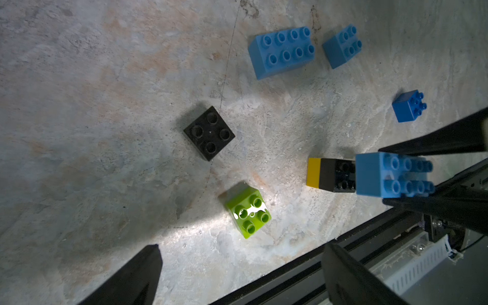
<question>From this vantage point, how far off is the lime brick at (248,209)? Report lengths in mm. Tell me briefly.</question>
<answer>About 155 mm from the camera.</answer>
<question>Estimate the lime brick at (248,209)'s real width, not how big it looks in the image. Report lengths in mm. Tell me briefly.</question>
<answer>The lime brick at (248,209): about 30 mm.</answer>
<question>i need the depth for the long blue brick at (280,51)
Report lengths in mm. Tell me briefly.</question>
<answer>About 167 mm from the camera.</answer>
